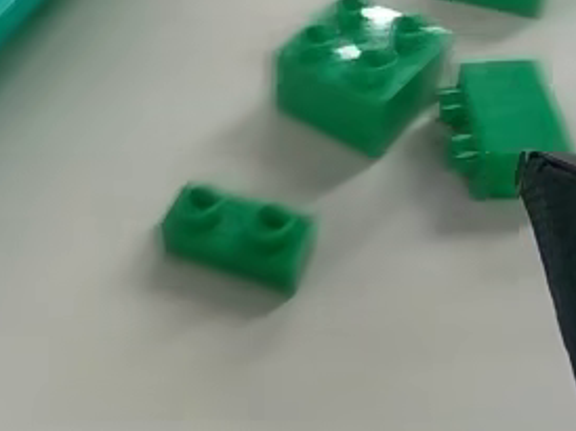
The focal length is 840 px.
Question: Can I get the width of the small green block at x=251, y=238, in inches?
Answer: About 0.6 inches

